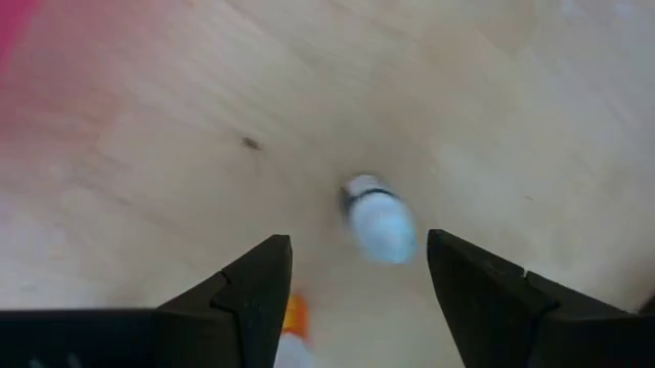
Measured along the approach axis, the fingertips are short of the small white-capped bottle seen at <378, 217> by 0.4 in.
